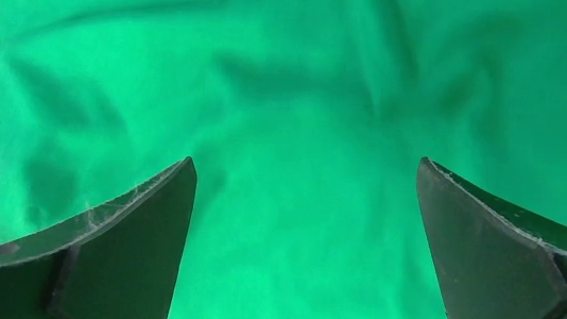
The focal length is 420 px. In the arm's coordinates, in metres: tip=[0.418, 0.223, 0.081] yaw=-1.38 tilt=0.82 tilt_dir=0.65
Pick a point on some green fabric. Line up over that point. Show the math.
Green fabric: at (306, 24)
Going straight down, the gripper lands at: (362, 136)
Offset right in the image ≈ -0.030 m
Offset up in the image ≈ 0.056 m
Image right, in the arm's axes = (cos(yaw), sin(yaw)) = (cos(-1.38), sin(-1.38)) = (0.190, -0.982)
Image up, in the arm's axes = (-sin(yaw), cos(yaw)) = (0.982, 0.190)
Move = offset right × image right + offset up × image up = -0.030 × (0.190, -0.982) + 0.056 × (0.982, 0.190) = (0.049, 0.040) m
Target = tip + move = (0.418, 0.223) + (0.049, 0.040) = (0.467, 0.263) m
Distance to move = √(0.049² + 0.040²) = 0.063 m
Lined up already (within 0.02 m)? 0.063 ≥ 0.02, so no
